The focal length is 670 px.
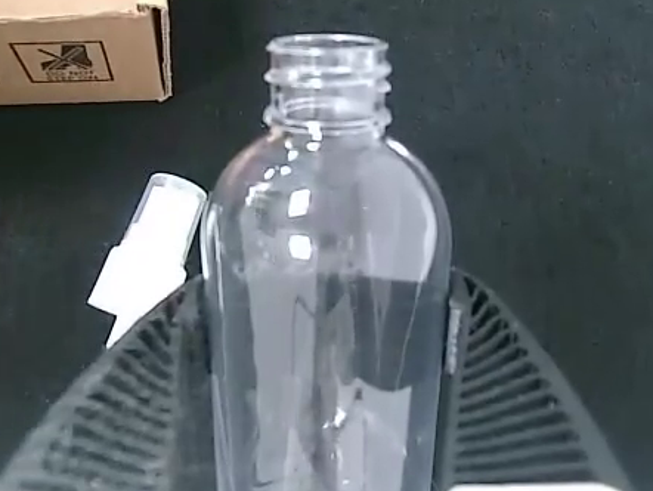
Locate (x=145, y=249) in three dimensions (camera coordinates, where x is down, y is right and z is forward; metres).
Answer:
(0.001, -0.051, 0.191)

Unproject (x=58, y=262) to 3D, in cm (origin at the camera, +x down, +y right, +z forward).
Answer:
(0.5, -7.8, 19.7)

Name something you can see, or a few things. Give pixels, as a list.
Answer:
- uncapped bottle [322, 187]

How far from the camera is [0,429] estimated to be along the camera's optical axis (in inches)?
7.32

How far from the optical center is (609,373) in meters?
0.21

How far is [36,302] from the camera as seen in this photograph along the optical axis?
0.637ft

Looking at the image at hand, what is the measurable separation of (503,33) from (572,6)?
0.03 meters

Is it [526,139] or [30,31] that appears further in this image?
[526,139]

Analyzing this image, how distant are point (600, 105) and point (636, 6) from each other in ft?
0.15

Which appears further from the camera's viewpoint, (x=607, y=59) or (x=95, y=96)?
(x=607, y=59)

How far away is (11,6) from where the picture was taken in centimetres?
20.8

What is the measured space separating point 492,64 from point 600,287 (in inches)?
3.31

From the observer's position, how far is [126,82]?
195 mm

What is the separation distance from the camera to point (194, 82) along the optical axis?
21.5 centimetres

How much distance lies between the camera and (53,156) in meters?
0.20

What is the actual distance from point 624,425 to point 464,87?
12.0cm

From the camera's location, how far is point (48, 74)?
0.19 metres

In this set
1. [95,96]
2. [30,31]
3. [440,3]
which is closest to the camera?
[30,31]
